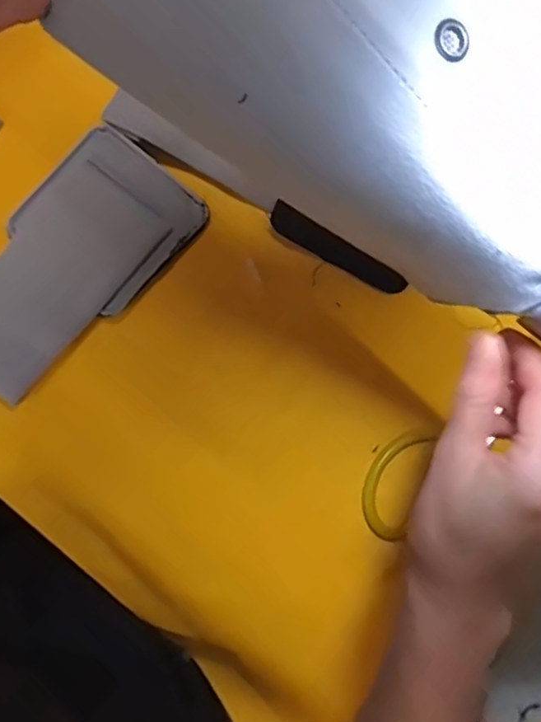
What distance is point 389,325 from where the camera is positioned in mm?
489

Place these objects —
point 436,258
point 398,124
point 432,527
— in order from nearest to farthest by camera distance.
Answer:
point 398,124 → point 436,258 → point 432,527

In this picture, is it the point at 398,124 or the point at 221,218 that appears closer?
the point at 398,124

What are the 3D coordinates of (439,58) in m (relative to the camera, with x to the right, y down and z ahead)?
(0.057, -0.102, 0.203)

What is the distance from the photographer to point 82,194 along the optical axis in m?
0.507

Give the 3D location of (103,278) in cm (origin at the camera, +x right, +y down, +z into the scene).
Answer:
(-13.6, -6.8, 49.8)

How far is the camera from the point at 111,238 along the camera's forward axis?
50.4cm

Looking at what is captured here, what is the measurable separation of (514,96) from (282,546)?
36.6cm

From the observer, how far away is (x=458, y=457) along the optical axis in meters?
0.278

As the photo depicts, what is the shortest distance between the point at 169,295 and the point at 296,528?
0.213m

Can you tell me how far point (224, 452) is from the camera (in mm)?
505

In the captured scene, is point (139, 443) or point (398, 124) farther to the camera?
point (139, 443)

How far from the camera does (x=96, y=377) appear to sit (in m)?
0.502

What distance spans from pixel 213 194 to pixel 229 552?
290mm

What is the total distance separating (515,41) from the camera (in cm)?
21.2

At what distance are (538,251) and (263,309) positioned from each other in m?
0.296

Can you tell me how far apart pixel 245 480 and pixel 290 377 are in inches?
3.57

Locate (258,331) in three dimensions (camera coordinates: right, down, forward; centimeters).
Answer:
(-0.9, -2.4, 50.7)

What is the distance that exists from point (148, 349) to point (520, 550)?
1.091 feet

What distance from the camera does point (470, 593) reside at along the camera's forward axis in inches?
10.96

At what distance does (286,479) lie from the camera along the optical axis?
0.493 m

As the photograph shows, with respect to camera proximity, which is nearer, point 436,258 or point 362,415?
point 436,258

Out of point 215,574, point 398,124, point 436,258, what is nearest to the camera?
point 398,124
